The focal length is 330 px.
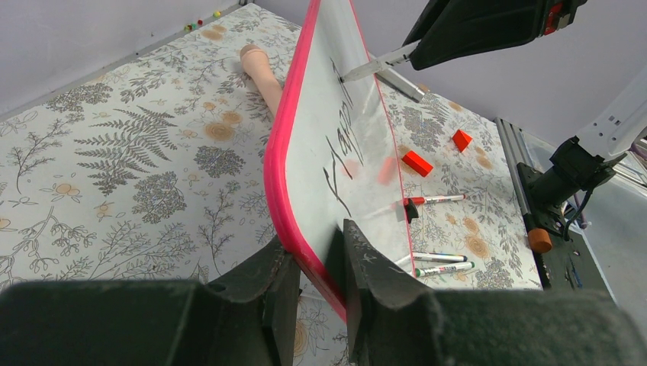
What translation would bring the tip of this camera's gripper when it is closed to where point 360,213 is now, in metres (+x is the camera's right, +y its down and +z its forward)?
(0.023, -0.003, 0.044)

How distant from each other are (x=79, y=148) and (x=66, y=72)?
146 millimetres

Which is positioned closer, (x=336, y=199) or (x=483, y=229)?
(x=336, y=199)

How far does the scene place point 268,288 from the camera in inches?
2.94

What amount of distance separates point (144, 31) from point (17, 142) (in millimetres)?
295

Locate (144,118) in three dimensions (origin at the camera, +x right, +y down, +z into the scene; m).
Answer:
(-0.236, -0.089, 0.425)

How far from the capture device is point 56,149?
0.35m

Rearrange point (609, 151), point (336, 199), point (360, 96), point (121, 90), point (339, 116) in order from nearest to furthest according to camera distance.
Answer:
point (336, 199) → point (339, 116) → point (360, 96) → point (121, 90) → point (609, 151)

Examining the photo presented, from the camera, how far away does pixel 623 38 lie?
711 millimetres

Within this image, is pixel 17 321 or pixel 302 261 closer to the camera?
pixel 17 321

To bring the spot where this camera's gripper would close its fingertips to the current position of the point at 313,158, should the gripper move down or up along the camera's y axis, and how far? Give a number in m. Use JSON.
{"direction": "up", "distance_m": 0.030}

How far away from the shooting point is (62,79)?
427mm

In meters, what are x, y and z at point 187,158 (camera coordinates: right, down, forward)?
(-0.170, -0.034, 0.404)

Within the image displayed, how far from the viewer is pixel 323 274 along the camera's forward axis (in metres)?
0.11

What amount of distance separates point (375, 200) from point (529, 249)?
427mm

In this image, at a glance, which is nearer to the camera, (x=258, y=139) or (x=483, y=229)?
(x=258, y=139)

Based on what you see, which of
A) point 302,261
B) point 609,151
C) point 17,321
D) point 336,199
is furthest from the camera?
point 609,151

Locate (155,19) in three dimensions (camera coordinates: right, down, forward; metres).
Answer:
(-0.291, -0.286, 0.556)

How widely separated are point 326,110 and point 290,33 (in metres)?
0.69

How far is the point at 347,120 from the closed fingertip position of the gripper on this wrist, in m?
0.10

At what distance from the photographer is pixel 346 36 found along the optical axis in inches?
11.12

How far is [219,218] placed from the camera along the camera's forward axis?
0.36m

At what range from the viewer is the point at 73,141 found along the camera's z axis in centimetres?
36.2

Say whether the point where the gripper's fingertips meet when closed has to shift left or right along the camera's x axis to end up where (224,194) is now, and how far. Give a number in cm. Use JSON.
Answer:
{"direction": "left", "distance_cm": 11.7}

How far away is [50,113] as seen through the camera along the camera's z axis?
1.240ft

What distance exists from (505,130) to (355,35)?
0.69 m

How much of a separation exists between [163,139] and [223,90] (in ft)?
0.51
